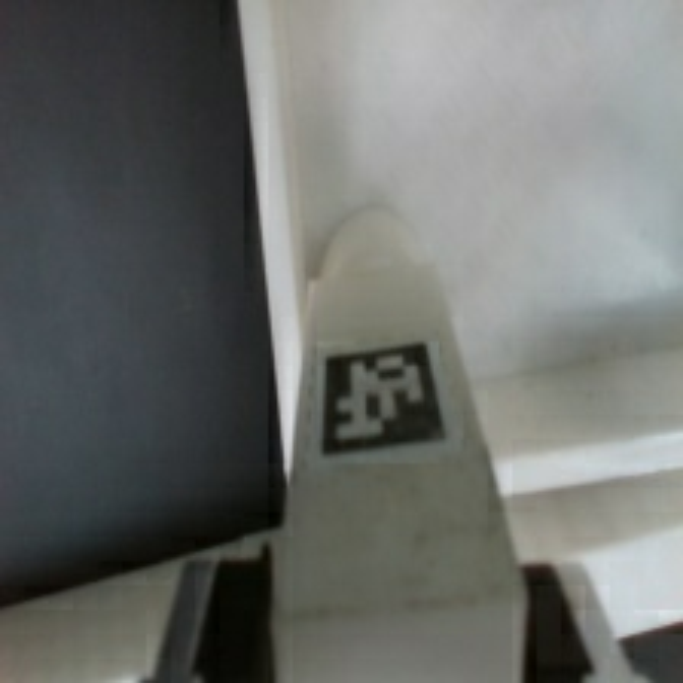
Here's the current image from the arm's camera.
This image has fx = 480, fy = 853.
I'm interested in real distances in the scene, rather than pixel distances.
How far from the point at <50, 65> is the point at <221, 166>? Reply in plain English.
Answer:
The distance separating the point at <221, 166> and the point at <50, 65> is roughly 0.047 meters.
Which lies at a shorter distance from the camera: the point at <138, 638> or the point at <50, 65>? Reply in plain English.
Answer:
From the camera's viewpoint, the closer of the point at <138, 638> and the point at <50, 65> is the point at <50, 65>.
what's the real distance the point at <56, 92> to the point at <275, 397>
Reply in plain English.
Answer:
Straight-line distance, the point at <56, 92> to the point at <275, 397>: 0.078 meters.
